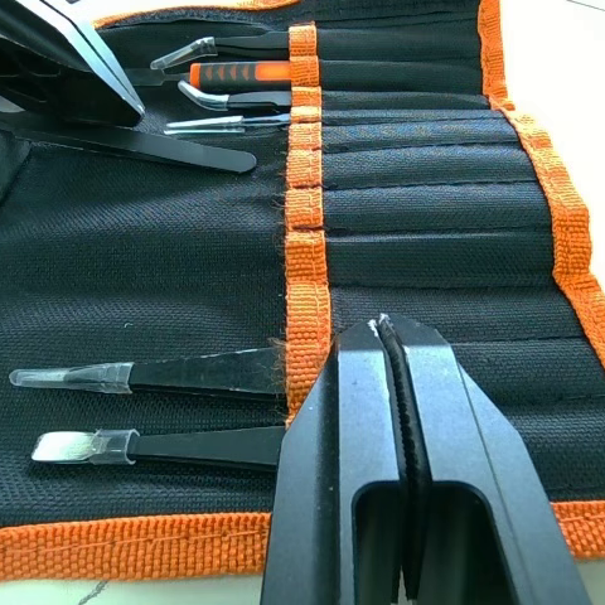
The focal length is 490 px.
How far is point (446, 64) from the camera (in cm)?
17.2
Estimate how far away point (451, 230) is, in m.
0.12
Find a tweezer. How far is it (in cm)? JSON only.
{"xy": [271, 44], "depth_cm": 17.6}
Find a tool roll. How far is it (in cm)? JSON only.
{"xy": [411, 195], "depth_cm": 12.5}
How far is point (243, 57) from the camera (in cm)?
17.6
